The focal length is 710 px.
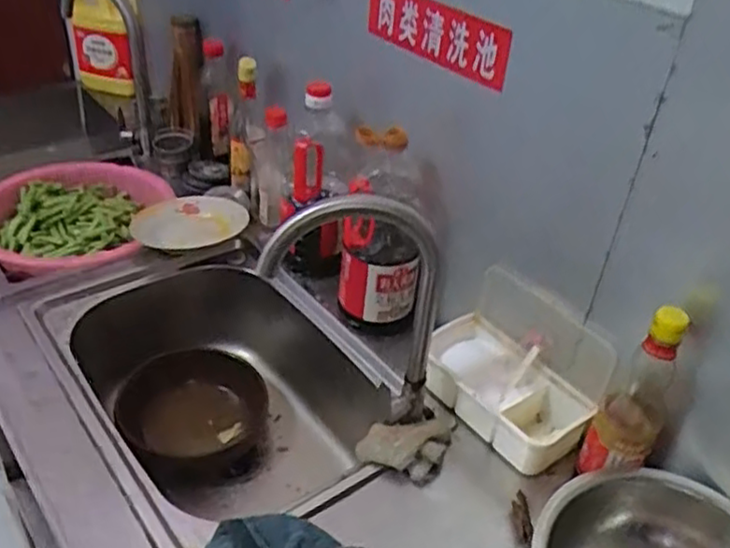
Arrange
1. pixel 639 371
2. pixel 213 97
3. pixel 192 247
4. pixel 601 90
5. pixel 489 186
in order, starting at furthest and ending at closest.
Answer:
pixel 213 97 > pixel 192 247 > pixel 489 186 > pixel 601 90 > pixel 639 371

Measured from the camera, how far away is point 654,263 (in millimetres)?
777

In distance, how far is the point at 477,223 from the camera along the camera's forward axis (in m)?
0.969

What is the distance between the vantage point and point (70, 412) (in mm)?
920

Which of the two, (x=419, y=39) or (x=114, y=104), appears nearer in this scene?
(x=419, y=39)

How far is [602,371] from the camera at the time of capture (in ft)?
2.749

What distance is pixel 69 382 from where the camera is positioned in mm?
961

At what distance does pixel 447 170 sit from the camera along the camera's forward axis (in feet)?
3.086

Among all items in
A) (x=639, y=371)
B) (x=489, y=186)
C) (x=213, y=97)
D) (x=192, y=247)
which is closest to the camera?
(x=639, y=371)

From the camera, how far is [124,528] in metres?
0.778

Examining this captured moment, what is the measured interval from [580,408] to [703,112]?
377 mm

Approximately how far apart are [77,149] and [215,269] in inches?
27.20

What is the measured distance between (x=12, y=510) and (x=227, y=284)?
0.760m

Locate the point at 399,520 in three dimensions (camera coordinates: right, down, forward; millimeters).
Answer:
(39, 276, 794)

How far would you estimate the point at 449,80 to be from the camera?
874 mm

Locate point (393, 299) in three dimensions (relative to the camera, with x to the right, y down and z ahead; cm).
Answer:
(3.9, 3.6, 99.3)

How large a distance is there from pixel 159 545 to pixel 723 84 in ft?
2.428

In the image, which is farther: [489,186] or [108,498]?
[489,186]

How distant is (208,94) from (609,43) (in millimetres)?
711

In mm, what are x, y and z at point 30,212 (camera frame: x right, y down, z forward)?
(-600, -110, 1269)

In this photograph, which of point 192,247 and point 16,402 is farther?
point 192,247

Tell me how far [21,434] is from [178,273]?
14.62 inches

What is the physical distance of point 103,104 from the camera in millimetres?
1832
